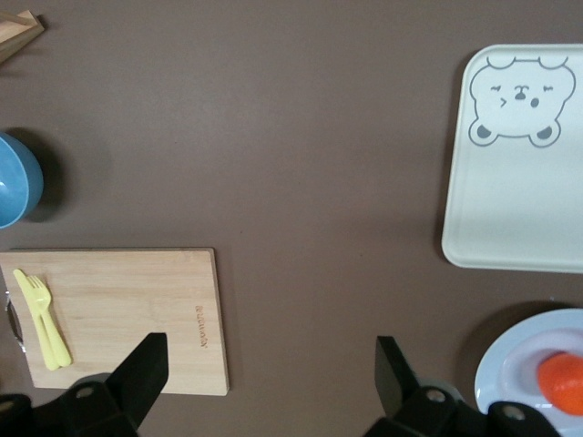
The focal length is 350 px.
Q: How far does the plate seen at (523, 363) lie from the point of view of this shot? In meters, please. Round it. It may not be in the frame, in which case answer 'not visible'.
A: 0.49 meters
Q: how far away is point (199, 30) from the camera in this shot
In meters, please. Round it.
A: 0.43 meters
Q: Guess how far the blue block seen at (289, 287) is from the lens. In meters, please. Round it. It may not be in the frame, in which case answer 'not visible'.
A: not visible
